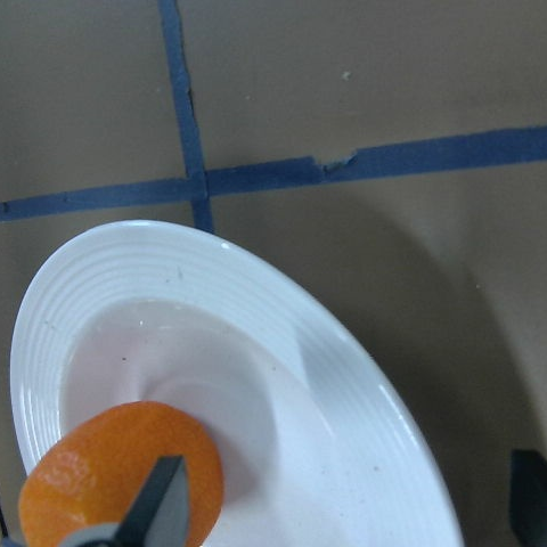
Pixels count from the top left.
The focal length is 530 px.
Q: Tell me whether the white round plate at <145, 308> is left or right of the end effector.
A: Left.
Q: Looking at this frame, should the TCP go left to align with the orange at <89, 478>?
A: Yep.
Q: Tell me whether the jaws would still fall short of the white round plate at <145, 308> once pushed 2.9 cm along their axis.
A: Yep.
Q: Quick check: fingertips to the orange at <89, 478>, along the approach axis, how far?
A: 2.7 cm.
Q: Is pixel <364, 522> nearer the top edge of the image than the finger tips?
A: Nope.
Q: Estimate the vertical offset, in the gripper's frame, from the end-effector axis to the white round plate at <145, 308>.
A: Up by 3.9 cm.
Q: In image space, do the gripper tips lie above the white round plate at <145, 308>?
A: Nope.
